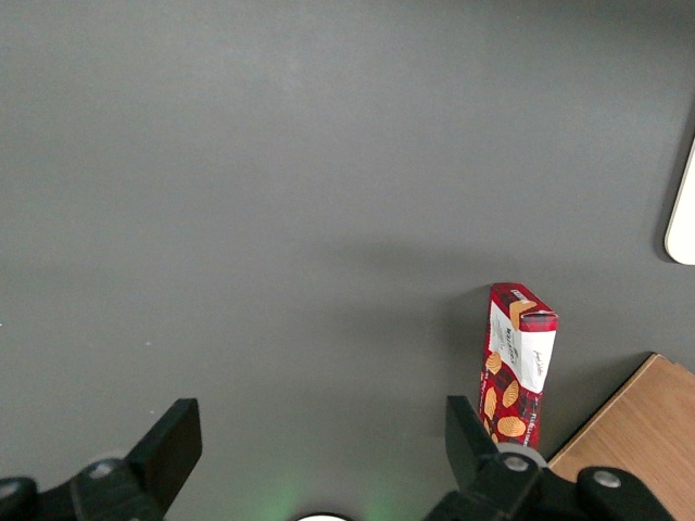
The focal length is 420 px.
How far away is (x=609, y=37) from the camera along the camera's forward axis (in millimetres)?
466

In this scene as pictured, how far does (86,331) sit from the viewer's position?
0.581 meters

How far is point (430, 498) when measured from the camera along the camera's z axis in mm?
659

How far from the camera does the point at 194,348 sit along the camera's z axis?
0.587m

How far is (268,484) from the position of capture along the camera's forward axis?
2.146ft

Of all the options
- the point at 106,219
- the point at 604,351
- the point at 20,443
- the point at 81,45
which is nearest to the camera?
the point at 81,45

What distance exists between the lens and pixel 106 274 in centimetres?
55.6

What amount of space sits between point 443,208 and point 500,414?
27.3 cm

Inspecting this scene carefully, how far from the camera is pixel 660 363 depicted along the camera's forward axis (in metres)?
0.562

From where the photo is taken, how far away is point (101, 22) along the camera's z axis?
0.467 metres

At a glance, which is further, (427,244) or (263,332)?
(263,332)

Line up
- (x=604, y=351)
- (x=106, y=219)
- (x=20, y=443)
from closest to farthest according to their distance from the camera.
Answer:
(x=106, y=219) → (x=604, y=351) → (x=20, y=443)

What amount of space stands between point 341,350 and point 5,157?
1.586ft

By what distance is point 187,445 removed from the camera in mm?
138

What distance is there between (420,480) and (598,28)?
0.644 m

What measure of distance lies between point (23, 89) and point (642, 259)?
30.93 inches

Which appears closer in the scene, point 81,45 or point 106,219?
point 81,45

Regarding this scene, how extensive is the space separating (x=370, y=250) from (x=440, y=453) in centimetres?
33.5

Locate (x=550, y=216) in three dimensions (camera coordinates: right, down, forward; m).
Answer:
(0.250, -0.062, 0.526)

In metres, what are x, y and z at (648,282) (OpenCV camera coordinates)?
(0.392, 0.022, 0.550)

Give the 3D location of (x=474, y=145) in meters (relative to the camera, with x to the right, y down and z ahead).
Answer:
(0.147, -0.144, 0.502)

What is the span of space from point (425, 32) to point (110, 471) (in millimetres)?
500

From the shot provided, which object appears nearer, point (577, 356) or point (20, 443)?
point (577, 356)
